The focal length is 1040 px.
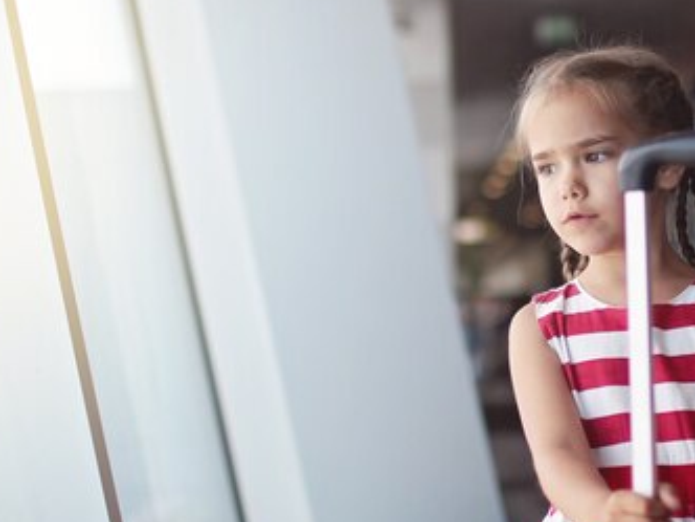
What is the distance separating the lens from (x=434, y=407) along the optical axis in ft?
9.20

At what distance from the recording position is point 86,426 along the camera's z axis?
1.68 metres

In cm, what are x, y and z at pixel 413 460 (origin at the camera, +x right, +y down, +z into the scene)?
(18, 54, 281)

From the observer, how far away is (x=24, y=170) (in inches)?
66.1

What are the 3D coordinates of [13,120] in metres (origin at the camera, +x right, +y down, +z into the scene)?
(-0.53, -0.22, 1.68)

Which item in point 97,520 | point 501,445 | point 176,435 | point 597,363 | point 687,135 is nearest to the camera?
point 687,135

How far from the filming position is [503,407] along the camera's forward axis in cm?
989

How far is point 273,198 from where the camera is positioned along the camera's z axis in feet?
8.80

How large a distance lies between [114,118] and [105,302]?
535 millimetres

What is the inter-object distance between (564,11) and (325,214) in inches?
226

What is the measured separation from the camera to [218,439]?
9.41 feet

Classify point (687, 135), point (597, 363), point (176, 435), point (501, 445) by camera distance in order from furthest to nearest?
point (501, 445), point (176, 435), point (597, 363), point (687, 135)

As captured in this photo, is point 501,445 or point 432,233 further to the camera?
point 501,445

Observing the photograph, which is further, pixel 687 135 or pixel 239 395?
pixel 239 395

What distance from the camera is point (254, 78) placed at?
2.64 meters

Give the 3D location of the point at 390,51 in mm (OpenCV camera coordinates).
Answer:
(110, -529, 2652)

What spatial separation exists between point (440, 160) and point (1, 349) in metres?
8.46

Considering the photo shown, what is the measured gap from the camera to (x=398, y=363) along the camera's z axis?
109 inches

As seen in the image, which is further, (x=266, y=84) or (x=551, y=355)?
(x=266, y=84)

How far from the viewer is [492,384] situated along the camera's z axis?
1175 cm

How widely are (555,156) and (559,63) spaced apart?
125 mm

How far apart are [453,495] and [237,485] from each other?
1.95 ft

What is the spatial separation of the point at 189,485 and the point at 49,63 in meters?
1.03
